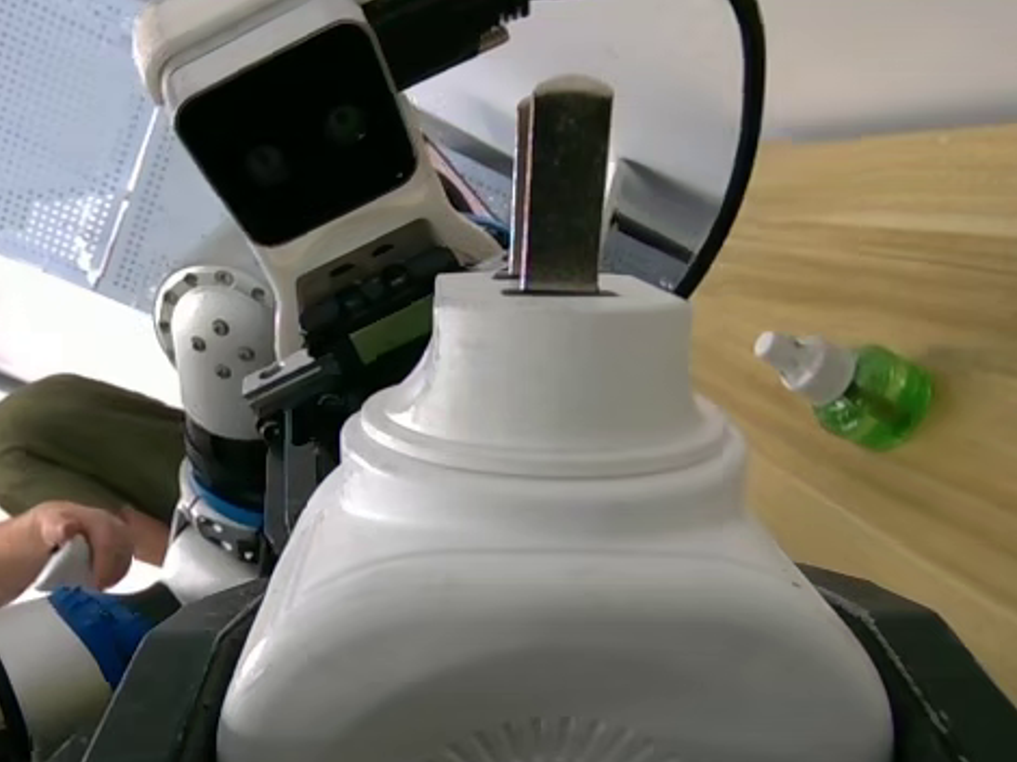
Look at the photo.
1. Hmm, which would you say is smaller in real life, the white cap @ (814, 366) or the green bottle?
The white cap.
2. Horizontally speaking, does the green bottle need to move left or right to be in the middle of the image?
Left.
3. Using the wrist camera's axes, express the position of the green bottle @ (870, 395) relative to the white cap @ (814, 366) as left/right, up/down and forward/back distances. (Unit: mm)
Right by 31 millimeters; down by 11 millimeters; forward by 13 millimeters.
